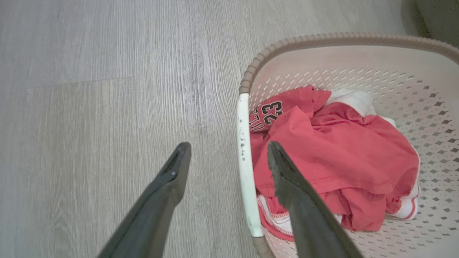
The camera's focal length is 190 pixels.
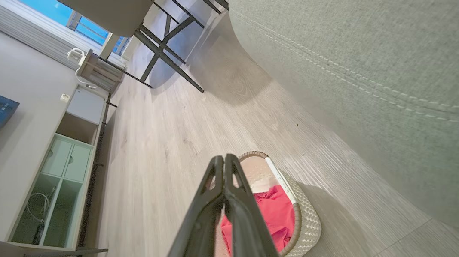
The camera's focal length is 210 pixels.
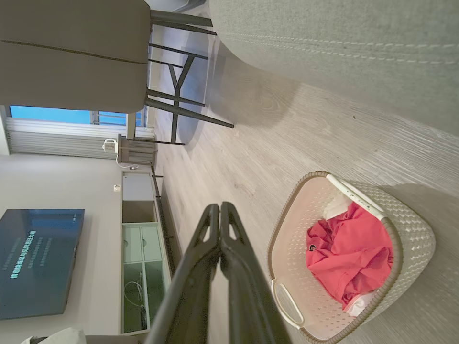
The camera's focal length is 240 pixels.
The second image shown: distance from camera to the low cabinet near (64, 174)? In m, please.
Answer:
1.544 meters
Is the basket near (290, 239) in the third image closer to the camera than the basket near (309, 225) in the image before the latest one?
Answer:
No
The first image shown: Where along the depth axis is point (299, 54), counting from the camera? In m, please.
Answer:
0.203 meters
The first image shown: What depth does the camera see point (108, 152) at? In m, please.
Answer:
0.304 meters
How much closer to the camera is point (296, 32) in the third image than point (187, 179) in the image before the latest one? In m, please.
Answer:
0.680 meters
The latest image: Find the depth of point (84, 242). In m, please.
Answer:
2.191 meters
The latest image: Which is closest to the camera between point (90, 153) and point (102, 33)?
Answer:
Point (102, 33)
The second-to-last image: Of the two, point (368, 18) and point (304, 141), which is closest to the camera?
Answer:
Point (368, 18)
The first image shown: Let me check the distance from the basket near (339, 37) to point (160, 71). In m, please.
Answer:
0.279 meters
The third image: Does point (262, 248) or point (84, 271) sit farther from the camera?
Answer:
Point (84, 271)
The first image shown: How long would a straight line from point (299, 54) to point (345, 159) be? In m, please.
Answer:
0.137 meters
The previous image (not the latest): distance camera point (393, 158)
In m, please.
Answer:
0.202 meters
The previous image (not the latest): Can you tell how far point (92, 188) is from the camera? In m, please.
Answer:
1.979 meters
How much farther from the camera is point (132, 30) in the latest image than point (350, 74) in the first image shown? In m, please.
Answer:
0.550 meters
